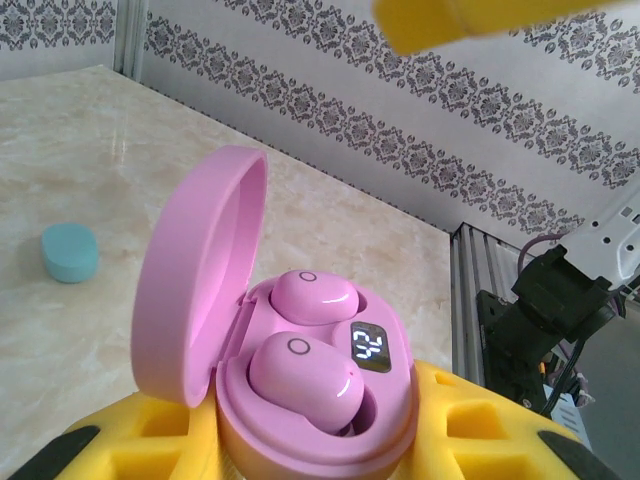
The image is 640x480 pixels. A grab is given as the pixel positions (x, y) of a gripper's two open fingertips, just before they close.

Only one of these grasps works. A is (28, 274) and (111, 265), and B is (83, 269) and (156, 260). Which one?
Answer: A

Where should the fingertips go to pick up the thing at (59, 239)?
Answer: [[27, 261], [109, 258]]

